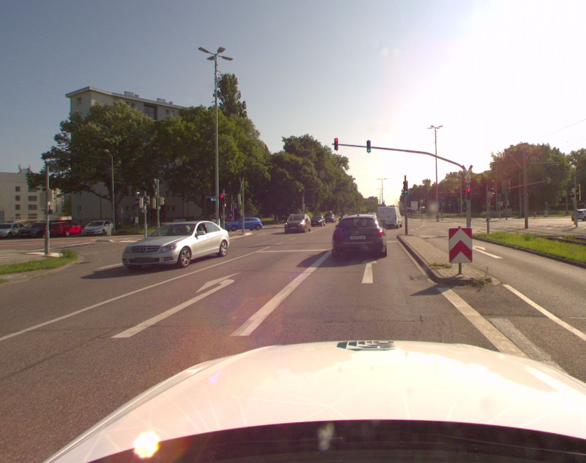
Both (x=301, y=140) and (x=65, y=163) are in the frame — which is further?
(x=301, y=140)

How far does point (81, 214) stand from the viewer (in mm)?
67592

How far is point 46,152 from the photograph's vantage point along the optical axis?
5167cm

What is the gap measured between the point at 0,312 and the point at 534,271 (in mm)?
10915

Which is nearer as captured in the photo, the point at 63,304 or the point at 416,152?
the point at 63,304

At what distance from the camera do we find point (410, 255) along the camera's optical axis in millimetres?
11396

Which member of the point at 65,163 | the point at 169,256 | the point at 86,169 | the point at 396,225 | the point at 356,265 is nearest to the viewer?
the point at 356,265

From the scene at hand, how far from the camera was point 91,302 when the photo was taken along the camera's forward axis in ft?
24.2

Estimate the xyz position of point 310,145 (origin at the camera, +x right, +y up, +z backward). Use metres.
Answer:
(3.77, 15.97, -64.95)

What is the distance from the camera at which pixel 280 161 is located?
57.1 metres

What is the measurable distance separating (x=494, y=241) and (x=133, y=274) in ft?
48.3

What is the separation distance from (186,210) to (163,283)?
6885 centimetres

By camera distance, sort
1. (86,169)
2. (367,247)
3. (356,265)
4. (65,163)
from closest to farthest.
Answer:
(356,265), (367,247), (86,169), (65,163)

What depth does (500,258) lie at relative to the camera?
9.94m

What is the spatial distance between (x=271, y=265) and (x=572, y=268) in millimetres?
8374

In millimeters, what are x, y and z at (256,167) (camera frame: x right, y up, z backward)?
(-4798, 9278, -52569)

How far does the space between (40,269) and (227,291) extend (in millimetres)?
9053

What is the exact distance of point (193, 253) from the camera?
12.1 metres

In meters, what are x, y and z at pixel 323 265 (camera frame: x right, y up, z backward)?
(0.95, -0.97, -10.20)

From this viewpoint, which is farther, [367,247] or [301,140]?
[301,140]

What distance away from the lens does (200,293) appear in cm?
754

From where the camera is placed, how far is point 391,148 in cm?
2346

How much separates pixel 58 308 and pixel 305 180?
5140cm
